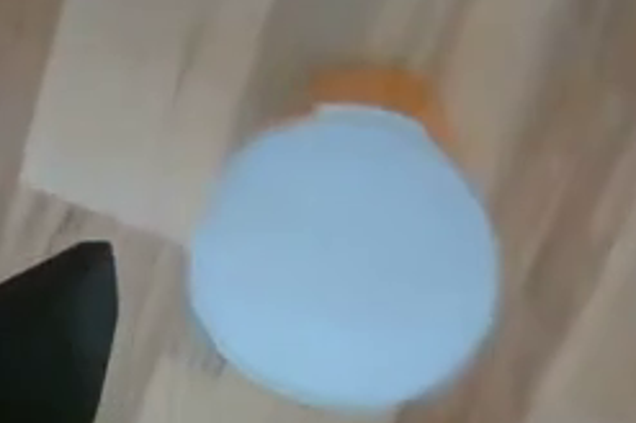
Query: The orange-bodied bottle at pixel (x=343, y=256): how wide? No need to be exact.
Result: 4 cm
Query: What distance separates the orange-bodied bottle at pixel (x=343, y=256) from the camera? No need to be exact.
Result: 11 cm
